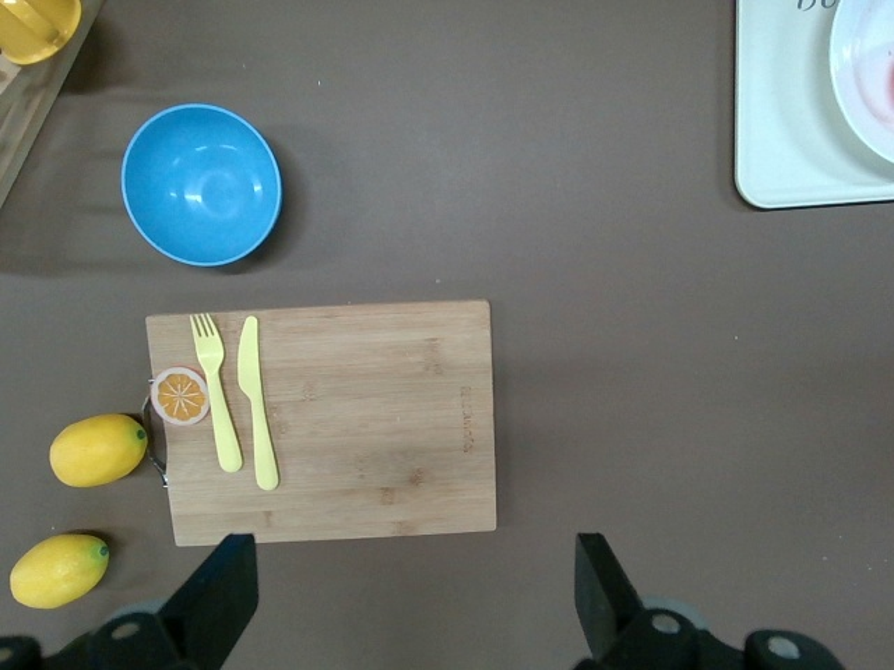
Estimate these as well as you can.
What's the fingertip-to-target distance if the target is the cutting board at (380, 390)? 372 mm.
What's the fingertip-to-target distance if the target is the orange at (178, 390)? 439 mm.
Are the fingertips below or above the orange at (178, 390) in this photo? Below.
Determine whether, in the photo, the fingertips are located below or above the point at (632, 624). Above.
